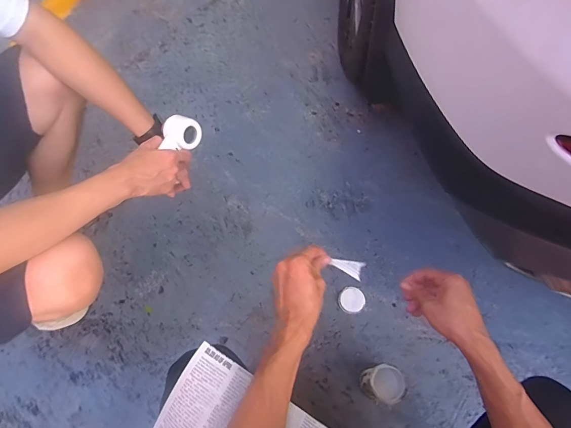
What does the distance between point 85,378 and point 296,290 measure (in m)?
0.64

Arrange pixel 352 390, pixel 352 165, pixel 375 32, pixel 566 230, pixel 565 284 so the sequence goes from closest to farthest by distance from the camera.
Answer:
pixel 566 230 → pixel 565 284 → pixel 375 32 → pixel 352 390 → pixel 352 165

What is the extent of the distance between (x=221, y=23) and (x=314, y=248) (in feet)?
3.91

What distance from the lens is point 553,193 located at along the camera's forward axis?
14.51 inches

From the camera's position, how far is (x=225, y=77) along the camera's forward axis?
1237 millimetres

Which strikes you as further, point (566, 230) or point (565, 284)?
point (565, 284)

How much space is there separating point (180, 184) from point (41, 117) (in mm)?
275

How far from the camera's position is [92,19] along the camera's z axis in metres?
1.40

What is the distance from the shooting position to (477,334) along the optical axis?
1.566 ft

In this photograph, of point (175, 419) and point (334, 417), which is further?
point (334, 417)

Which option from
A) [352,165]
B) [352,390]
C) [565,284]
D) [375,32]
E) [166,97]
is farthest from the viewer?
[166,97]

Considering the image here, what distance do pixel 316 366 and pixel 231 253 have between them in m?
0.35

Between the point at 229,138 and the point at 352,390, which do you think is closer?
the point at 352,390

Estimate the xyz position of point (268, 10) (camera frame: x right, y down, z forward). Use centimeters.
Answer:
(-6.9, -80.6, 141.7)

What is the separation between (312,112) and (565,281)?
0.87 m

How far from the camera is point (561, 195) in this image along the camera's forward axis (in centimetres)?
36.2

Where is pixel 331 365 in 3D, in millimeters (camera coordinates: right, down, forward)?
(107, 350, 828)

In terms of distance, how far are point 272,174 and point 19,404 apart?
0.81 meters

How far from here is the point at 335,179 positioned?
1044 millimetres

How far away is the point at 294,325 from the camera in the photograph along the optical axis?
0.47 metres

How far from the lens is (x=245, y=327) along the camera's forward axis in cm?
85.8

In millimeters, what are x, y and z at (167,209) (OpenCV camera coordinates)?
(-330, -12, 998)

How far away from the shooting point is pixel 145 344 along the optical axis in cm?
84.7
